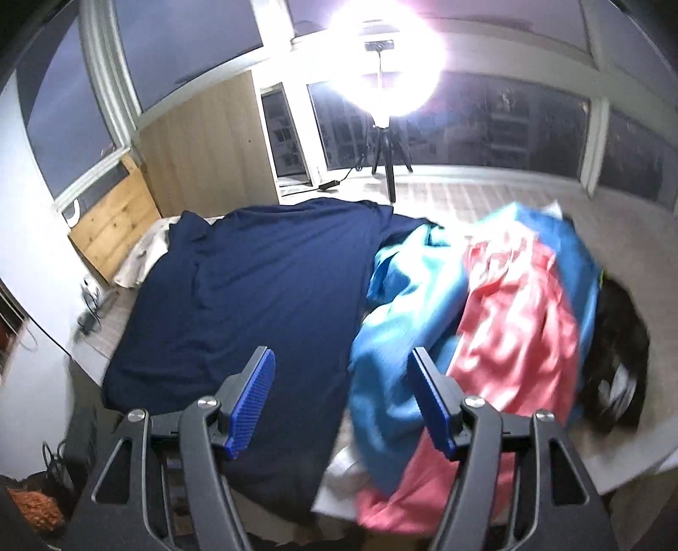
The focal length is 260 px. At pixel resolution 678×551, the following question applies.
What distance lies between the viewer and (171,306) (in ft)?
1.551

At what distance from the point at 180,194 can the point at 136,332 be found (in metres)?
0.533

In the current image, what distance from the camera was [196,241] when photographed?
0.623 meters

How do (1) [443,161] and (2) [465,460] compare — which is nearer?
(2) [465,460]

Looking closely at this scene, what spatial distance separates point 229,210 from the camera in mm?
752

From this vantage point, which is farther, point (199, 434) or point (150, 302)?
point (150, 302)

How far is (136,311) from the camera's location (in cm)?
47.2

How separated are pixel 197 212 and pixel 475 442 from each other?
3.079 ft

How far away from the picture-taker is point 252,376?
93 millimetres

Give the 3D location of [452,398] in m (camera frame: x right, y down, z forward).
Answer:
(0.037, 0.039, 0.074)

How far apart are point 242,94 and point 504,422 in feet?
2.473

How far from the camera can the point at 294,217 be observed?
2.016 feet

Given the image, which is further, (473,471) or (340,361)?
(340,361)

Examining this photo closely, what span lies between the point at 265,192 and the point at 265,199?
0.96 inches

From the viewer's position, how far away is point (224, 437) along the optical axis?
0.063 meters

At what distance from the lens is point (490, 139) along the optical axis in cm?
62.6

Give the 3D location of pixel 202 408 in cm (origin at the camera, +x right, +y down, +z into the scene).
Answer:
(-4.6, 4.2, 7.0)
